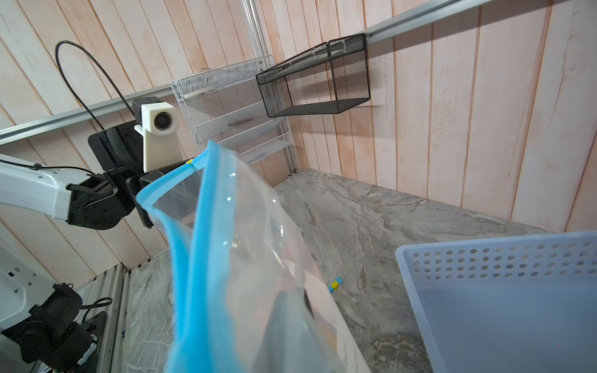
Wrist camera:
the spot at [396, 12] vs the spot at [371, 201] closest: The spot at [396, 12].
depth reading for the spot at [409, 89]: 18.3 in.
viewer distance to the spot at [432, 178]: 19.9 in.
